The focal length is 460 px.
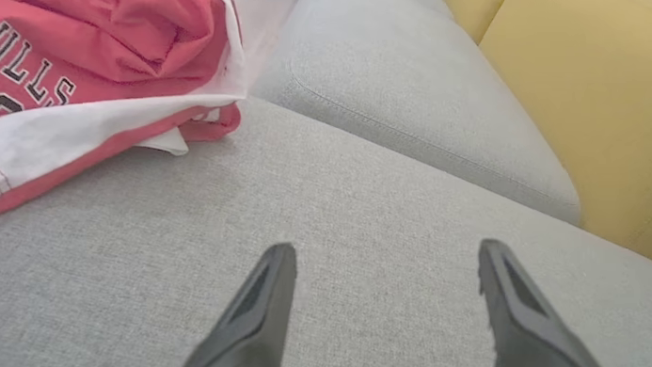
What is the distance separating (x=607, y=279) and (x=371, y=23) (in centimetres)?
68.8

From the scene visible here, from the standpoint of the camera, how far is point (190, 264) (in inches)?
9.99

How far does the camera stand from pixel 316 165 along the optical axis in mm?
390

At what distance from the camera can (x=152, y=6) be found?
26.1 centimetres

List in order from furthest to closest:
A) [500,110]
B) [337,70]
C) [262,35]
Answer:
1. [262,35]
2. [500,110]
3. [337,70]

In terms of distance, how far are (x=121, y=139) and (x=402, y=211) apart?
0.682ft

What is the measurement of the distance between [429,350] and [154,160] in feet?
0.69

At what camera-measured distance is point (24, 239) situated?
0.768ft

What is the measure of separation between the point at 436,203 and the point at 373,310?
0.17m

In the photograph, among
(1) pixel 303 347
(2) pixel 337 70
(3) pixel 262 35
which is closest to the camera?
(1) pixel 303 347

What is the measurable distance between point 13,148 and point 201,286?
0.11 m

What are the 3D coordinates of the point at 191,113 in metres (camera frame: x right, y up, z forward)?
(-0.083, 0.043, 0.302)

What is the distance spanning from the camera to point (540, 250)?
16.28 inches

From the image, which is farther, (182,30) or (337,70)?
(337,70)

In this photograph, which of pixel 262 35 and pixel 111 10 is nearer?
pixel 111 10

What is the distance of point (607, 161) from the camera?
0.77 meters

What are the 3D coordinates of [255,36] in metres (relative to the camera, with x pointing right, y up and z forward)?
(-0.243, 0.519, 1.705)

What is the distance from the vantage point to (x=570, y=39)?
3.439ft

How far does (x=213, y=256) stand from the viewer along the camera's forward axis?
264 mm

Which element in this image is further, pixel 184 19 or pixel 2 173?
pixel 184 19

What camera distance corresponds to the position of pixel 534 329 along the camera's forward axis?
2.89 inches

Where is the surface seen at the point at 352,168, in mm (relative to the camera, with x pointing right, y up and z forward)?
(24, 13, 409)

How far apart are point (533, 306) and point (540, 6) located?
4.681ft
